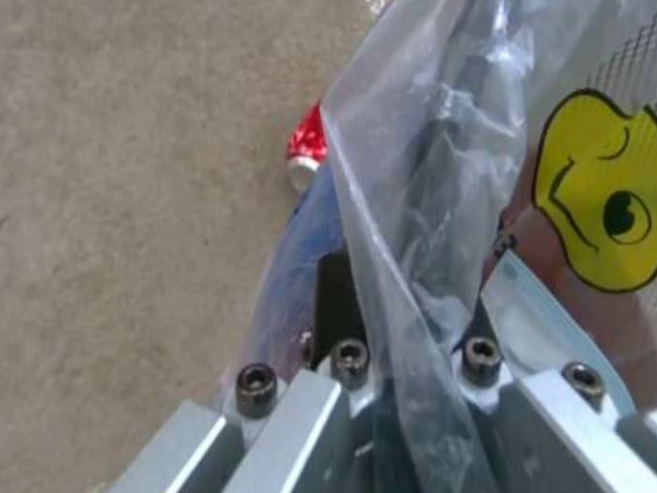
1. Let me know the depth of point (214, 286). Measure in millimeters.
About 443 millimeters
2. What's the length of the vector from point (289, 33) to point (95, 336) in millimeters?
About 332 millimeters
3. Tell me the distance from the viewpoint to point (50, 466). Measure in millimeters.
About 366 millimeters
4. Range to point (289, 33) in millimeters?
About 562 millimeters
5. How far from the camera would you say point (96, 320) is in millimeters?
About 407 millimeters
6. Along the viewing direction, how far away is point (418, 8) in millimeters?
About 109 millimeters
7. Which one is less deep in the scene, point (95, 336) or point (419, 145)?
Point (419, 145)
8. Quick check: how far is point (418, 8) from point (50, 466) in millimeters?
About 388 millimeters
